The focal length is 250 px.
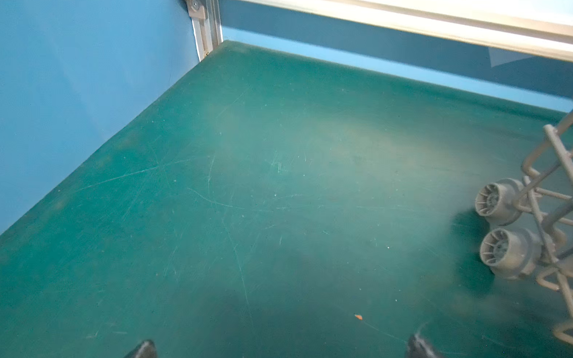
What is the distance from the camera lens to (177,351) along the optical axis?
7.9cm

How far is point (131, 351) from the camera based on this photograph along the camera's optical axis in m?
0.130

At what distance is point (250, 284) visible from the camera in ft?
0.525

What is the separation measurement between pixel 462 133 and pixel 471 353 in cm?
22.2

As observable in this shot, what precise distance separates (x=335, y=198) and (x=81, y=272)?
0.195m

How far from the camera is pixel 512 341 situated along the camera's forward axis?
0.148 metres

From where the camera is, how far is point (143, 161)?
0.228 meters

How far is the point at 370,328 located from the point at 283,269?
0.216 feet

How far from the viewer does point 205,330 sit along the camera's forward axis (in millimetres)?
140

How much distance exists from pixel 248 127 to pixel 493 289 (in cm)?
24.7

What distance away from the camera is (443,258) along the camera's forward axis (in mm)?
184

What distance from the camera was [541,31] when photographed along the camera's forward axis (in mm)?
274

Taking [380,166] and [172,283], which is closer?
[172,283]

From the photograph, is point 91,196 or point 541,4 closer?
point 91,196

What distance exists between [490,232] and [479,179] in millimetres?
75

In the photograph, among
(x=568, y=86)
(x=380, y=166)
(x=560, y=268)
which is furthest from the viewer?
(x=568, y=86)

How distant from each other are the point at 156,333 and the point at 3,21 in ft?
0.826

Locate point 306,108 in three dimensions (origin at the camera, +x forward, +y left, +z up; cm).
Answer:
(30.1, -2.3, 7.5)

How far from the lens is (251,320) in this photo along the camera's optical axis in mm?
146

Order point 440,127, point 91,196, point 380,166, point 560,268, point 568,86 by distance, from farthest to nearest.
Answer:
point 568,86 → point 440,127 → point 380,166 → point 91,196 → point 560,268

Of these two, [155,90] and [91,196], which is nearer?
[91,196]

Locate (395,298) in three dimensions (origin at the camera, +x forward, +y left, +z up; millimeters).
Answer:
(161, -74, -77)

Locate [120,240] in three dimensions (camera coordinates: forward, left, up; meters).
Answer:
(0.175, 0.123, -0.043)
